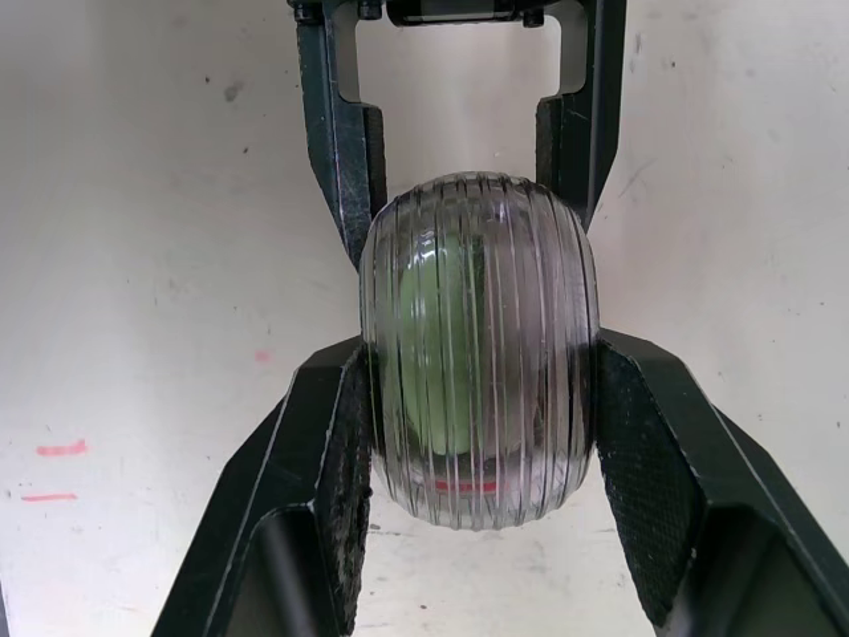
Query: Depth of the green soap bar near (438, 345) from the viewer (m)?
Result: about 0.084 metres
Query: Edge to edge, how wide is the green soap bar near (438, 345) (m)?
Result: about 0.012 metres
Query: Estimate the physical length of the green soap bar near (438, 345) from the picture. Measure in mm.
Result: about 34 millimetres
